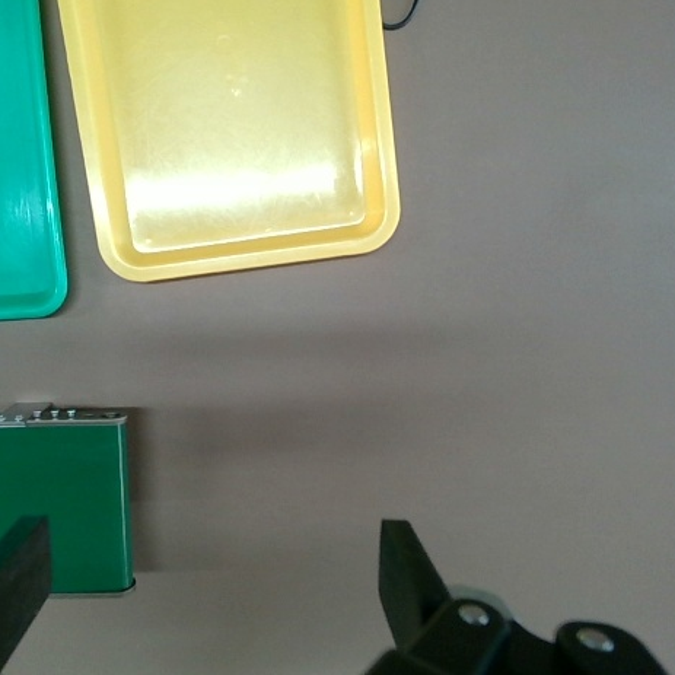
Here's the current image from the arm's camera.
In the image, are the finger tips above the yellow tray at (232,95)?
No.

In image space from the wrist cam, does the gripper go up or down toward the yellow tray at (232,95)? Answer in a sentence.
Per the wrist feed, pointing the jaws at the yellow tray needs a move up.

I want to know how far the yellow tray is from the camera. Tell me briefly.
The camera depth at the yellow tray is 19.7 inches.

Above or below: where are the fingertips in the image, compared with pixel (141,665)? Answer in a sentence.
The fingertips appear above pixel (141,665) in the image.

